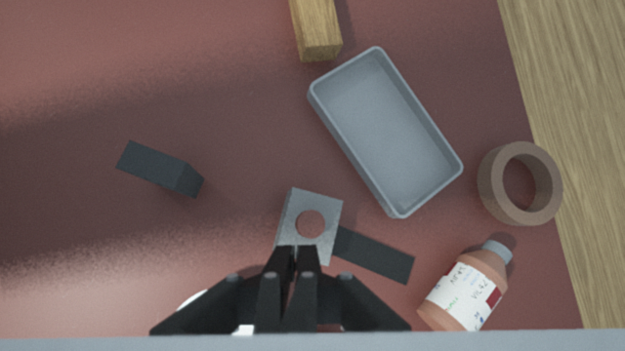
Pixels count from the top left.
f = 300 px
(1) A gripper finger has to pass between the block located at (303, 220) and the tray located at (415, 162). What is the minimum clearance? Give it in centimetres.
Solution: 4.9 centimeters.
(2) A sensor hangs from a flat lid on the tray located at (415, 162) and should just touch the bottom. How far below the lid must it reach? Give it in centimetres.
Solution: 1.7 centimeters.
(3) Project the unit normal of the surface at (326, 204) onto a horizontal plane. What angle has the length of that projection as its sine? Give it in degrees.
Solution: 0 deg.
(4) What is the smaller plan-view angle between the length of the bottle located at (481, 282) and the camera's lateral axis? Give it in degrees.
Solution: 45 deg.
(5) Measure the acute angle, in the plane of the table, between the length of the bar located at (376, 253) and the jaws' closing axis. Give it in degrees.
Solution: 24 deg.
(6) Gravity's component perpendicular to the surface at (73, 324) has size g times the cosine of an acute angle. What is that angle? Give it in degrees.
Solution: 0 deg.
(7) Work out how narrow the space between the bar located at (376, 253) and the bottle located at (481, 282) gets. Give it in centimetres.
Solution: 2.4 centimeters.
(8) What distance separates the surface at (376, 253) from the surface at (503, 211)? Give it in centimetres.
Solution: 16.8 centimeters.
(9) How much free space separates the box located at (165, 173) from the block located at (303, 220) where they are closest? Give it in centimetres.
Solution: 9.0 centimeters.
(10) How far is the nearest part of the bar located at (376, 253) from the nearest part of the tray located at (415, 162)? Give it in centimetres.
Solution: 3.4 centimeters.
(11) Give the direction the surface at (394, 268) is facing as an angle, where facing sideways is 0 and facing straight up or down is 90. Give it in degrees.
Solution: 90 deg.
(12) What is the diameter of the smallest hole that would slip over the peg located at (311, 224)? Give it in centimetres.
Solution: 2.7 centimeters.
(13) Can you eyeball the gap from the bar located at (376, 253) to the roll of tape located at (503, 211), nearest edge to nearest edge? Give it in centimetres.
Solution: 12.3 centimeters.
